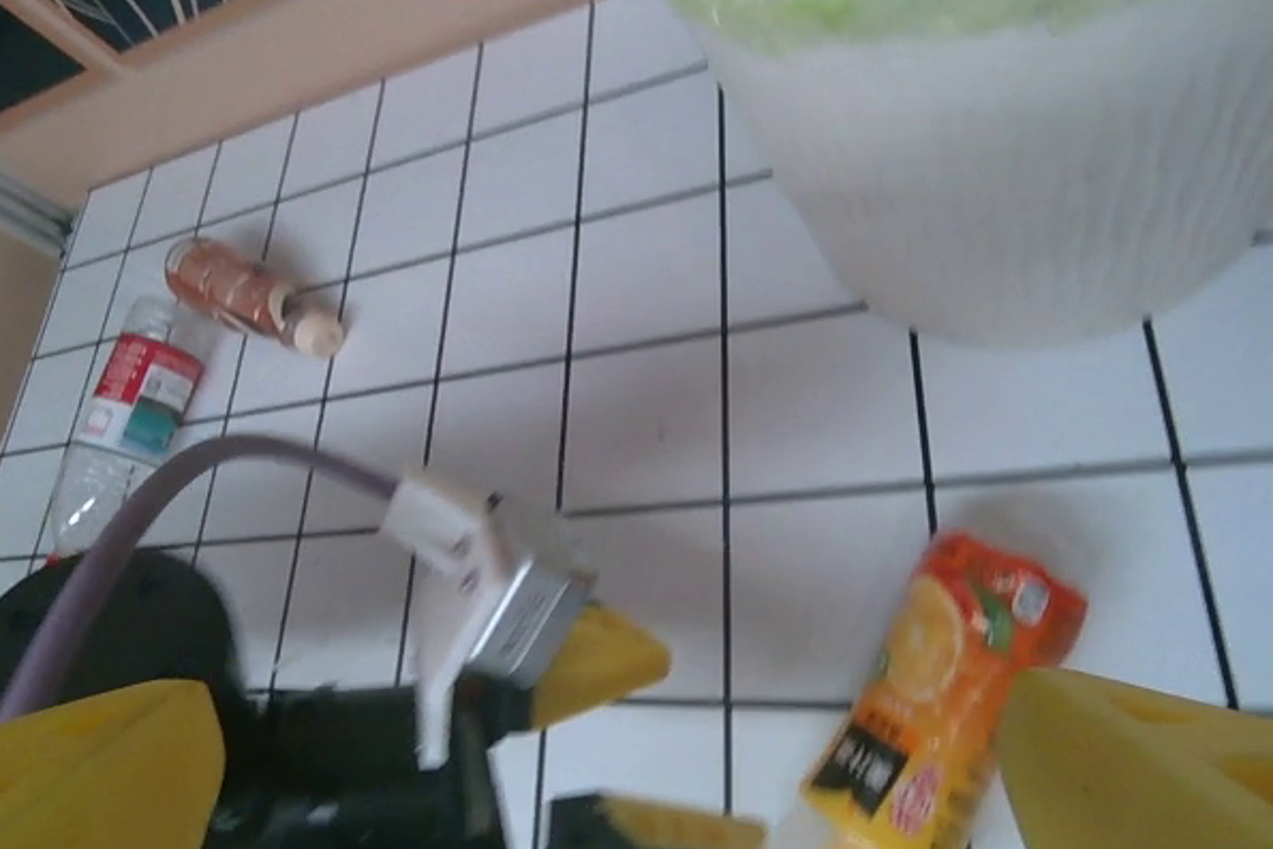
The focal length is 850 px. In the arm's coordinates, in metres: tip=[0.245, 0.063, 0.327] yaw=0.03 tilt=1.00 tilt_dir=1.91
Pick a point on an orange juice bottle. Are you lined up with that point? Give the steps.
Orange juice bottle: at (871, 837)
Spot straight below the gripper: (919, 790)
Error right in the picture ≈ -0.019 m
Error up in the picture ≈ -0.015 m
Picture right, in the arm's axes = (cos(yaw), sin(yaw)) = (cos(0.03), sin(0.03)) = (1.000, 0.030)
Picture up, in the arm's axes = (-sin(yaw), cos(yaw)) = (-0.030, 1.000)
Move = error right × picture right + error up × picture up = -0.019 × (1.000, 0.030) + (-0.015) × (-0.030, 1.000) = (-0.019, -0.016) m
Goal = tip + move = (0.245, 0.063) + (-0.019, -0.016) = (0.226, 0.047) m
Length of the move = √((-0.019)² + (-0.016)²) = 0.025 m
Lined up (within 0.02 m)? 0.025 ≥ 0.02, so no
